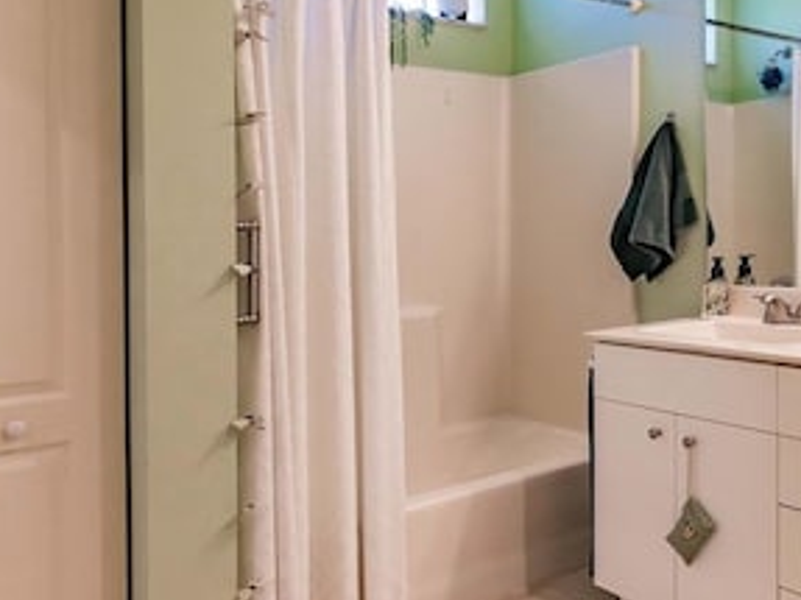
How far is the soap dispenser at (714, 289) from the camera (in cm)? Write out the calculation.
Edge pixels: (719, 255), (715, 316)
Physical size ~ 20.0 cm
Apparent size = sqrt((719 - 715)**2 + (316 - 255)**2) = 61 px
Focal length ~ 880 px
Distance = focal length * physical size / apparent size = 880 * 20.0 / 61 = 288.5 cm
